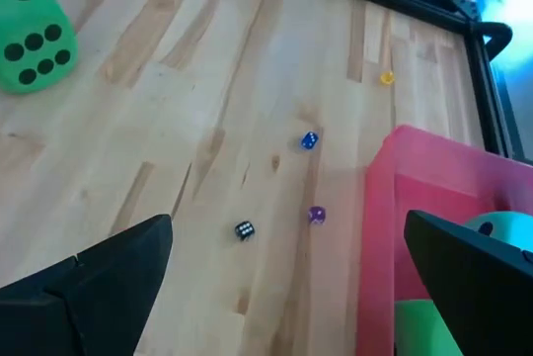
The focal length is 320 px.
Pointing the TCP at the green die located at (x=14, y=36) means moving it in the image up.
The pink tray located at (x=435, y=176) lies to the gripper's right.
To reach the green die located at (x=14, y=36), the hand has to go left.
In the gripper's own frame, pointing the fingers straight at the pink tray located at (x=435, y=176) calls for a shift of 18.6 cm right and 7.3 cm down.
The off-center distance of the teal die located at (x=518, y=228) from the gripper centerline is 20.5 cm right.
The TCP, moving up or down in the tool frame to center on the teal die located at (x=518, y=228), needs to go 8.1 cm down.
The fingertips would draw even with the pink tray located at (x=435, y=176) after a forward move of 25.2 cm.
